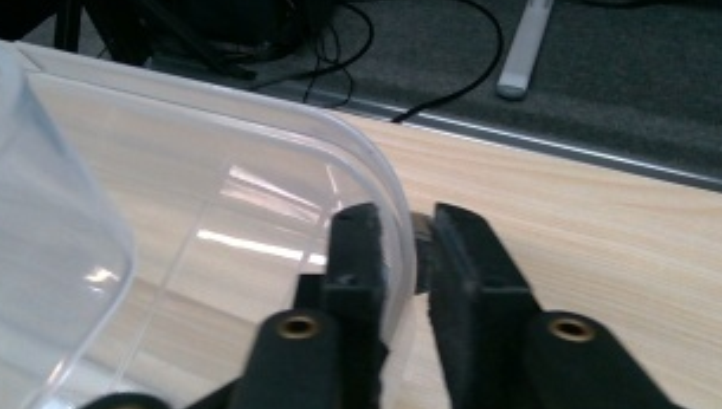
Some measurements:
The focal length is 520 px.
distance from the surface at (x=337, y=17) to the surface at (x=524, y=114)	2.1ft.
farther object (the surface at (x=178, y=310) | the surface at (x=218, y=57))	The surface at (x=218, y=57).
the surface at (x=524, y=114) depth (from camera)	4.1ft.
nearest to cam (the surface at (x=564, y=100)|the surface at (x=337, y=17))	The surface at (x=564, y=100).
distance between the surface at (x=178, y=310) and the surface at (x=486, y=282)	0.6ft.
